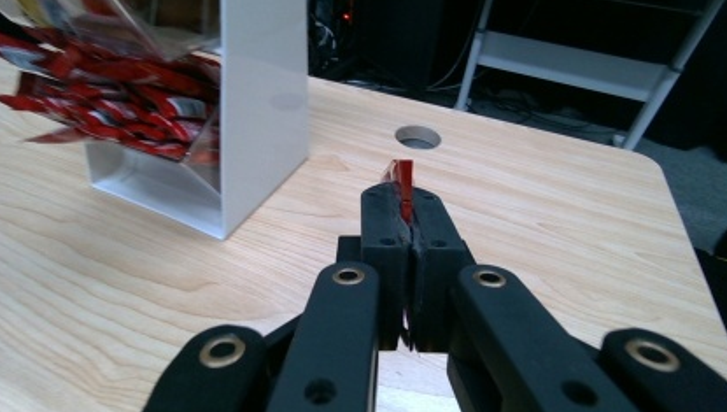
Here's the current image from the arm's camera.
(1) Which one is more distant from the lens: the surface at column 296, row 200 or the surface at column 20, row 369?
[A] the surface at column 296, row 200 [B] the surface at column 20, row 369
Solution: A
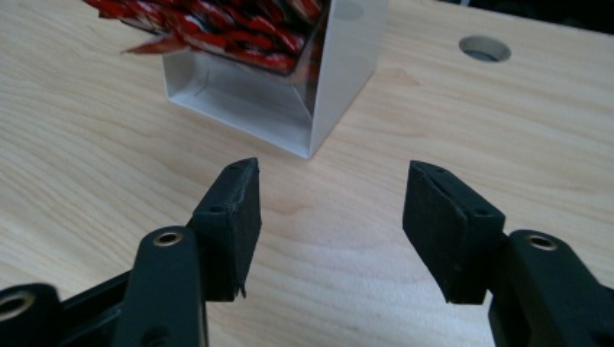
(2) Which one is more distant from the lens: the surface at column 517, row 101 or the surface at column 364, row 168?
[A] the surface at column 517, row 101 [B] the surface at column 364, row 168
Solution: A
